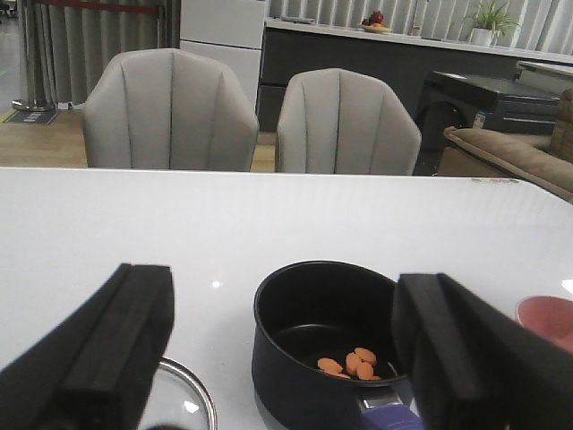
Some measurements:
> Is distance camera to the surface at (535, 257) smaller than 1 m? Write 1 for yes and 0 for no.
1
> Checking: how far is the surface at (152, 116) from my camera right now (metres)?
1.286 m.
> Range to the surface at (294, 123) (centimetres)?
130.5 cm.
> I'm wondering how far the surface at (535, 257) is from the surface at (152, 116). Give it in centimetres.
103.1 cm.
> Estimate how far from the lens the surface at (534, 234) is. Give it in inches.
32.9 in.
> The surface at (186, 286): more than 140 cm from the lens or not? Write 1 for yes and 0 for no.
0
